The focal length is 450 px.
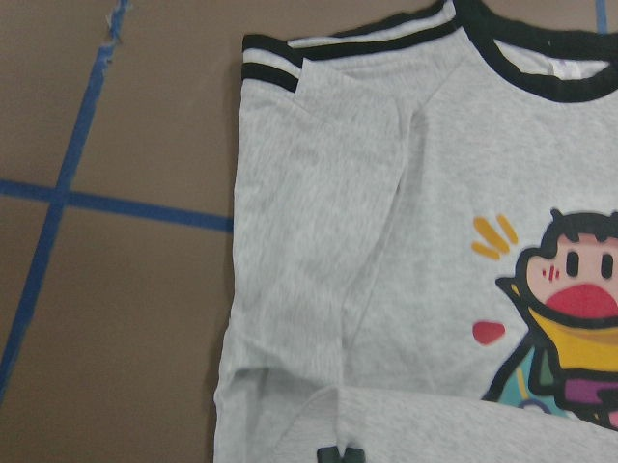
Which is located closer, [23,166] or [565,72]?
[23,166]

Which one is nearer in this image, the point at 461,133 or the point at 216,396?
the point at 216,396

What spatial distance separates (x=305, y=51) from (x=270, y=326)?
204 millimetres

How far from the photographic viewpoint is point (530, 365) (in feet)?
0.994

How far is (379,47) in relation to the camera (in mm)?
349

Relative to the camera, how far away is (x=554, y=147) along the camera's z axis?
349mm

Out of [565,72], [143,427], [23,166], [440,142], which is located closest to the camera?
[143,427]

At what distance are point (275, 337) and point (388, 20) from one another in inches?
10.32

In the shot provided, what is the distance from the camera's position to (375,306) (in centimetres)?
29.5

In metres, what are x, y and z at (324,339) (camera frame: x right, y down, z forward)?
(0.010, 0.067, 0.284)

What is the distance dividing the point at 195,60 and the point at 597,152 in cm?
31.7

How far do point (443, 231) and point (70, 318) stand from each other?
0.249 meters

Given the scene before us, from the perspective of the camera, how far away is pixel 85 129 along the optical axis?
30.6 cm

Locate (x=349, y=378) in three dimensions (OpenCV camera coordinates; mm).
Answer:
(25, 91, 283)

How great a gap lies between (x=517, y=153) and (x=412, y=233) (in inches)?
4.30

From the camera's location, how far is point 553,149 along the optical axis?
1.141 ft

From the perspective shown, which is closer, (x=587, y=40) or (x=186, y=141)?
(x=186, y=141)

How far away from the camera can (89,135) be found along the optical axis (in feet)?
1.001

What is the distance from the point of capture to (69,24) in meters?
0.325

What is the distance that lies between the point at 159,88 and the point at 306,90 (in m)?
0.105

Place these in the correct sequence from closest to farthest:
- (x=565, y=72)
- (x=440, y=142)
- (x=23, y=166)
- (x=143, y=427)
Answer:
(x=143, y=427) → (x=23, y=166) → (x=440, y=142) → (x=565, y=72)

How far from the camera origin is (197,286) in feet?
0.945

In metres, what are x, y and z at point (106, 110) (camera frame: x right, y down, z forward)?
(-0.141, -0.086, 0.311)
